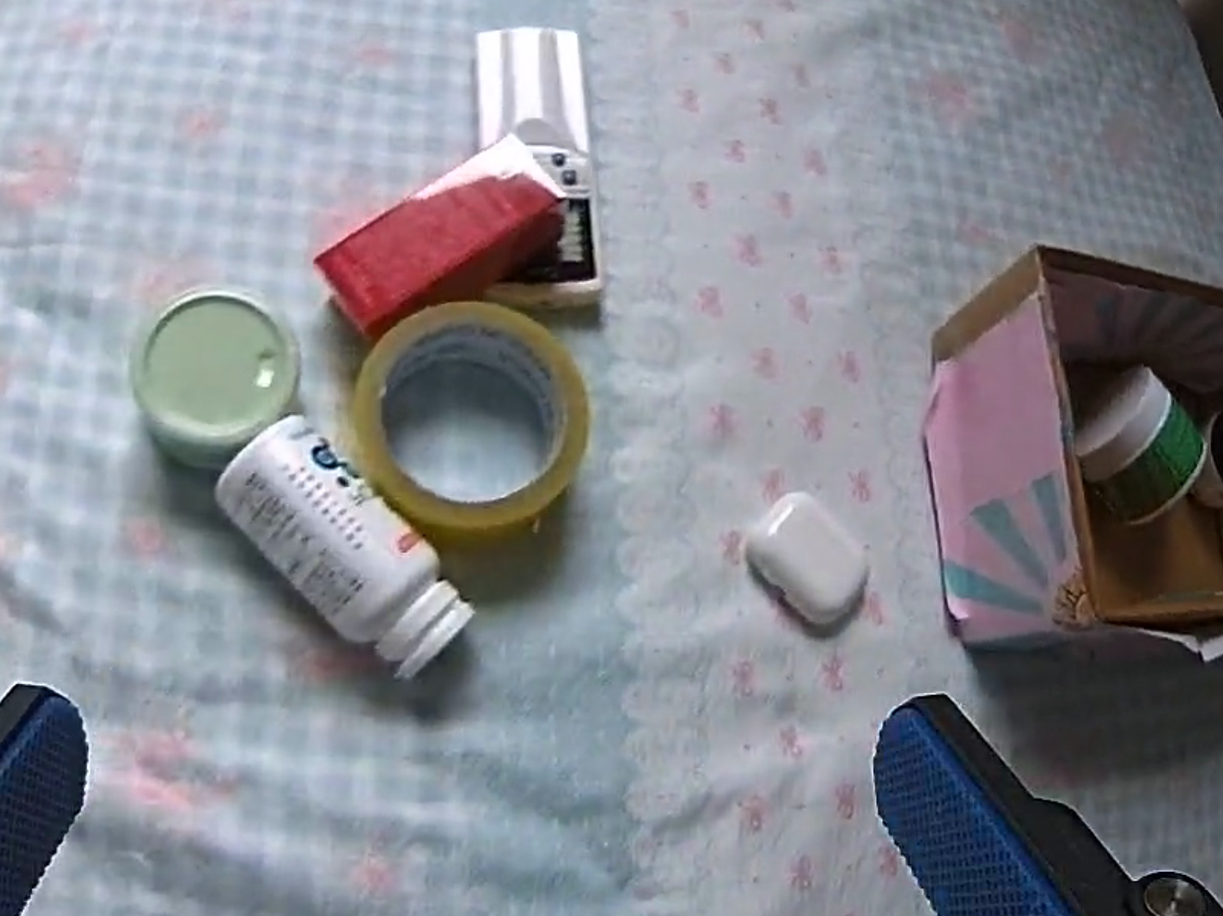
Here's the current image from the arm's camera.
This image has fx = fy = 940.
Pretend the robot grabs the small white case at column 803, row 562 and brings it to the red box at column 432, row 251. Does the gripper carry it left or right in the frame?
Left

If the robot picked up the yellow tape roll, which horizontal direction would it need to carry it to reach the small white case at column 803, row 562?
Right

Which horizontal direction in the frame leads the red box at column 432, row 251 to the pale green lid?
Left

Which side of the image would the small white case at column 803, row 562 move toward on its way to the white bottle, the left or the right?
Left

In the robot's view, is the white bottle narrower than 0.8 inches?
No

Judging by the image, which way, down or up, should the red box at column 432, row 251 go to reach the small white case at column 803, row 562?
Down

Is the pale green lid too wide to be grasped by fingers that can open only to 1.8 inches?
Yes

